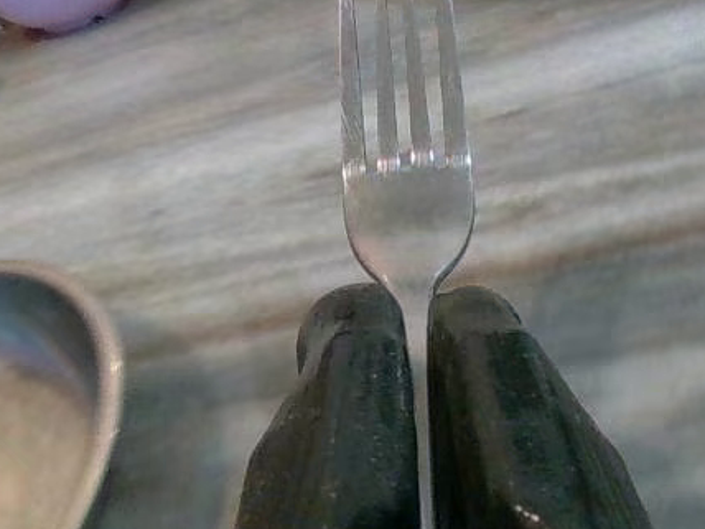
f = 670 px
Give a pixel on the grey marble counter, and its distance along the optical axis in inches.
x=677, y=221, 6.7 inches
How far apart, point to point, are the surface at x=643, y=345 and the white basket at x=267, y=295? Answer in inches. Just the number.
Can't see any white basket.
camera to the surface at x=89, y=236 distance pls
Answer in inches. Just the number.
9.5
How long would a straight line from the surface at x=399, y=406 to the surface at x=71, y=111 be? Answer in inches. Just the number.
13.0
